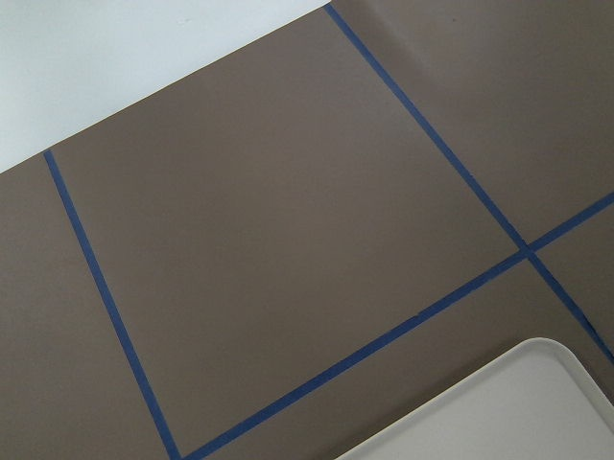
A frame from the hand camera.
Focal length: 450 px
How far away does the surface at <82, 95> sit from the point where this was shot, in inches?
approximately 27.3 inches
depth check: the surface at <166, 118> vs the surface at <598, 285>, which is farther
the surface at <166, 118>
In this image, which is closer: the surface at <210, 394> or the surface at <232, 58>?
the surface at <210, 394>
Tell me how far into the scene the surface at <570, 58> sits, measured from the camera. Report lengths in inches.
approximately 20.8 inches
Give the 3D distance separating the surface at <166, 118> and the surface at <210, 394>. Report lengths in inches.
approximately 12.9 inches
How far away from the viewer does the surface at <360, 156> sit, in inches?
approximately 20.0 inches
